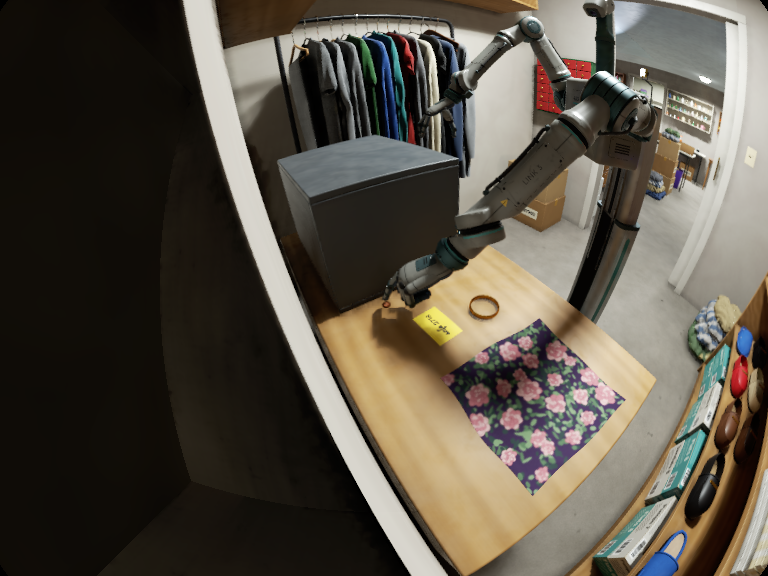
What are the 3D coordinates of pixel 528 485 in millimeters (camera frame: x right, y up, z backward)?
(212, -290, -311)

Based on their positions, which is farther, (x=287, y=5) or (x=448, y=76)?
(x=448, y=76)

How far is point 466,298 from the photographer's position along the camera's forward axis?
2.048ft

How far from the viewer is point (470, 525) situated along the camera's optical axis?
0.935 ft

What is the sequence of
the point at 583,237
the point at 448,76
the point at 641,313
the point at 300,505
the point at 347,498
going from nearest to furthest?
the point at 300,505
the point at 347,498
the point at 448,76
the point at 641,313
the point at 583,237

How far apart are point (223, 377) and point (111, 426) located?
0.690 feet

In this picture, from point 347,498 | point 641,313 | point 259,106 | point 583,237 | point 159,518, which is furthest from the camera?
point 583,237

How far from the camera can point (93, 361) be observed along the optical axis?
0.293 feet

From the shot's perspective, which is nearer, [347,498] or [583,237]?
[347,498]

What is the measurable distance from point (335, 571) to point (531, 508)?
0.281m

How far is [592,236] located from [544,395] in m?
0.844

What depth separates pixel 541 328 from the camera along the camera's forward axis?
0.530m

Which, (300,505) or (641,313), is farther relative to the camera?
(641,313)

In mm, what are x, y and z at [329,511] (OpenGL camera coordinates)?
(-97, -399, -394)

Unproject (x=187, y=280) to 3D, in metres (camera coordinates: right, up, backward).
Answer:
(-0.234, 0.009, -0.285)

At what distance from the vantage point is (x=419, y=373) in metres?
0.494

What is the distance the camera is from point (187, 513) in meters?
0.101

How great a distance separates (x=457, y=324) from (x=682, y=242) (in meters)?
3.348

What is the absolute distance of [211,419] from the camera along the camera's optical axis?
8.06 inches

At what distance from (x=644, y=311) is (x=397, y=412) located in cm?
191.6

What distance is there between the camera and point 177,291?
0.802ft

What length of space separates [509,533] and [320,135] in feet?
4.787

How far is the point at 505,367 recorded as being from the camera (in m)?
0.477
